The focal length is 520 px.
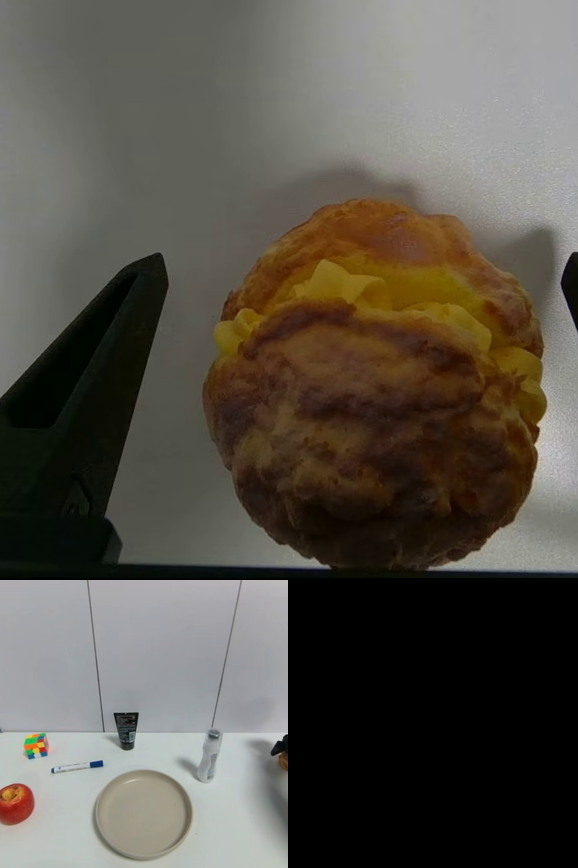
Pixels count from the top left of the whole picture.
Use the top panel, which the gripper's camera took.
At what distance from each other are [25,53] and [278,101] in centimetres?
7.1

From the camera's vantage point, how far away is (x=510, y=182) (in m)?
0.14

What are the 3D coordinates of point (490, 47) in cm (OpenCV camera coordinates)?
(5.4, -6.5, 13.8)

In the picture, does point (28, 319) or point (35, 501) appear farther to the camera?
point (28, 319)

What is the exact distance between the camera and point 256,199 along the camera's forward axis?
5.83 inches

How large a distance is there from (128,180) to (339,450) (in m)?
0.10

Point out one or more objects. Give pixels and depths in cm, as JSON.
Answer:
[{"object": "bun", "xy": [374, 386], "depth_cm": 8.3}]

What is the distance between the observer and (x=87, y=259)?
0.506 ft

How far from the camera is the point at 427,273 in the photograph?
98 mm

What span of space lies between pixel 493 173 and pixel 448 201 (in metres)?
0.01

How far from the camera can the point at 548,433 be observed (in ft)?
0.49

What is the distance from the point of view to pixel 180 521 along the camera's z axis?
163mm

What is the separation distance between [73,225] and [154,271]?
0.151 ft

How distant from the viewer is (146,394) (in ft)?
0.52

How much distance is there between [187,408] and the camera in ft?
0.52

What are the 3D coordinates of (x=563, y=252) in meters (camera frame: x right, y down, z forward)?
(0.077, -0.011, 0.143)

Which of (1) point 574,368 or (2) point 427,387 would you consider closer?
(2) point 427,387

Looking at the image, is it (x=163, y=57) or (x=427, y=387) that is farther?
(x=163, y=57)
